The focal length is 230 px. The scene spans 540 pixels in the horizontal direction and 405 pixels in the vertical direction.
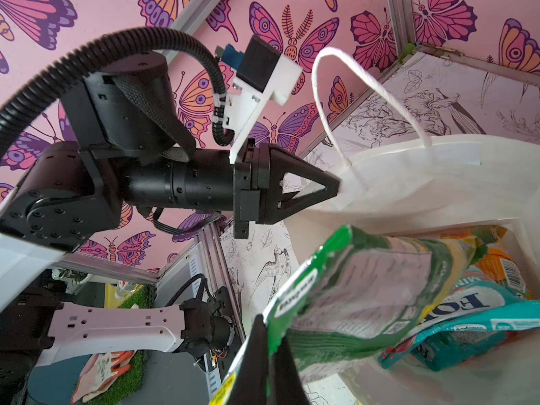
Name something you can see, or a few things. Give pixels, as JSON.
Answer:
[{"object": "orange packet", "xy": [494, 259]}]

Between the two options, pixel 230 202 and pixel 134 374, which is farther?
pixel 134 374

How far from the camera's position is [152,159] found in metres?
0.192

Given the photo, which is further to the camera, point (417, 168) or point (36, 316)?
point (36, 316)

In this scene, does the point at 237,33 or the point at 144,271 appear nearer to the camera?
the point at 237,33

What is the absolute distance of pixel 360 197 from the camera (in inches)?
9.74

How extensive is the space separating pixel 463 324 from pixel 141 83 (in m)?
0.287

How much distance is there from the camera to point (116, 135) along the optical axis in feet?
0.528

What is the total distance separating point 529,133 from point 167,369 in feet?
2.914

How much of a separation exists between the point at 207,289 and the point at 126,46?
58.1 centimetres

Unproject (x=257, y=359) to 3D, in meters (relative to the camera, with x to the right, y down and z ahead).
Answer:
(-0.004, 0.044, 0.070)

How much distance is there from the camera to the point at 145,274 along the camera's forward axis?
772 mm

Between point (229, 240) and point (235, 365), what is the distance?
1.948 feet

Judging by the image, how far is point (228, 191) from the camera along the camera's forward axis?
20.2cm

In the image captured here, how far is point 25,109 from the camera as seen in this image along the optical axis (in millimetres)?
97

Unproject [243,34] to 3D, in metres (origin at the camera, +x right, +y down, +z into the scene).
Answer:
(-0.055, -0.324, 0.461)

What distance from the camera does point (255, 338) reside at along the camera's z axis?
0.259ft

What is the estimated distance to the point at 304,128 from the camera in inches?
26.08
